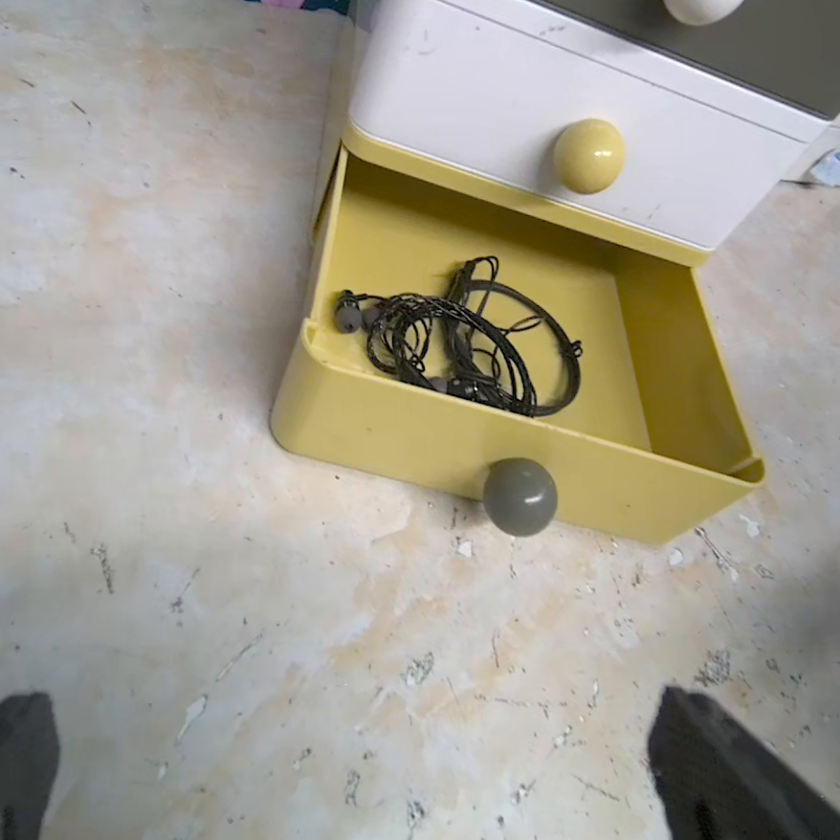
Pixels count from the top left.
the grey ball knob @ x=521, y=488 grip opening:
2.8 centimetres
